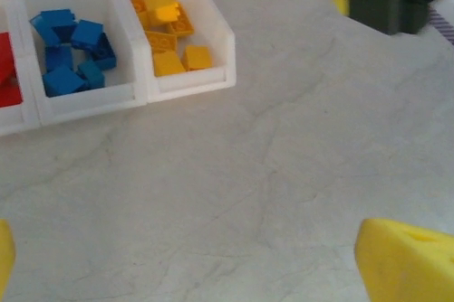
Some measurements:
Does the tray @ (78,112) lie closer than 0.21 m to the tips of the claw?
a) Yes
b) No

b) No

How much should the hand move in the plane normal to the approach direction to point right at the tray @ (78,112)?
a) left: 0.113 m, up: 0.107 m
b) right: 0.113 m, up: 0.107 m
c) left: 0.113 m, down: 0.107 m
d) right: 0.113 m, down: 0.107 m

c) left: 0.113 m, down: 0.107 m

